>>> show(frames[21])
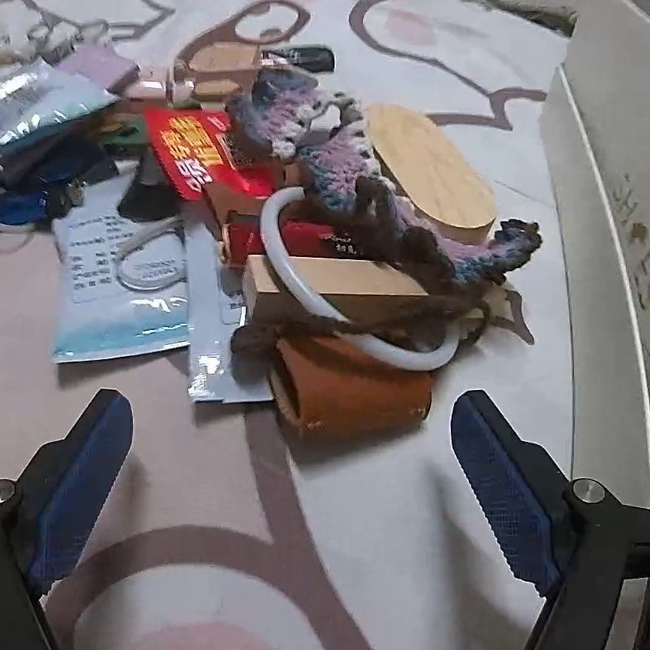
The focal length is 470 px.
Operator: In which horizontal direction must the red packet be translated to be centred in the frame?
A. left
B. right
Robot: B.
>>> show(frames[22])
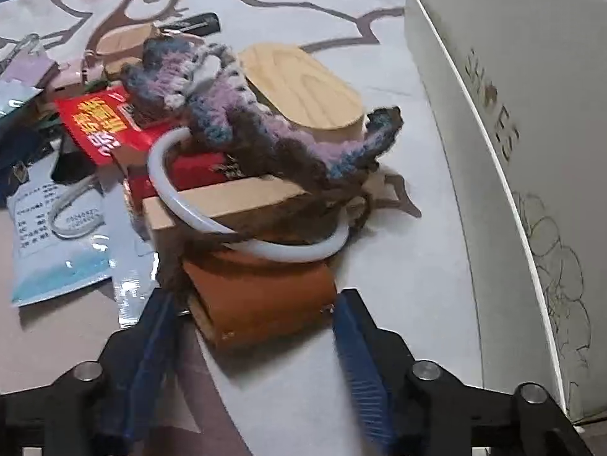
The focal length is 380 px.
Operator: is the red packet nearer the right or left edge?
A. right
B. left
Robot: B.
